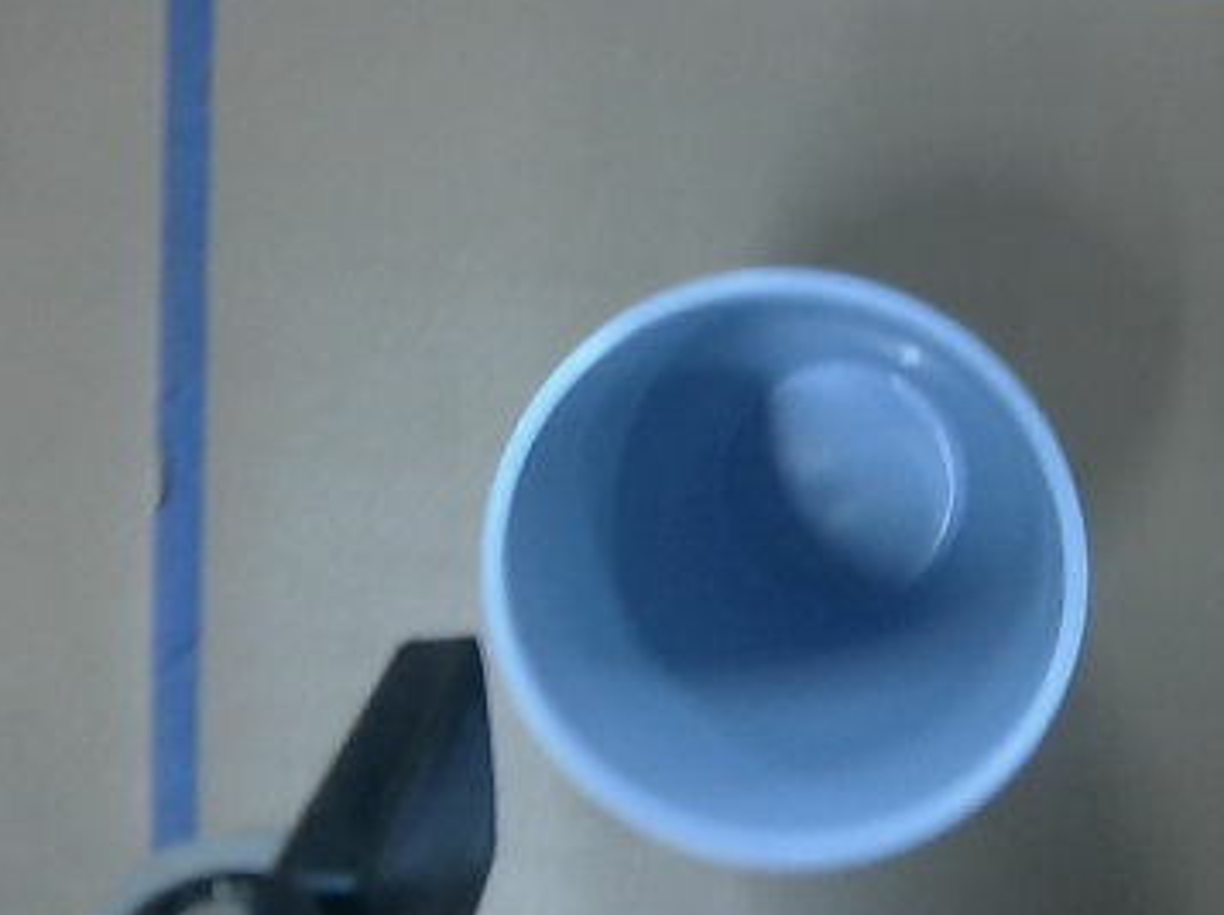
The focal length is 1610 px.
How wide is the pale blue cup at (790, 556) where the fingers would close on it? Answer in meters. Maybe 0.078 m.
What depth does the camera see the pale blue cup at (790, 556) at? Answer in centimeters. 31.1 cm or so.
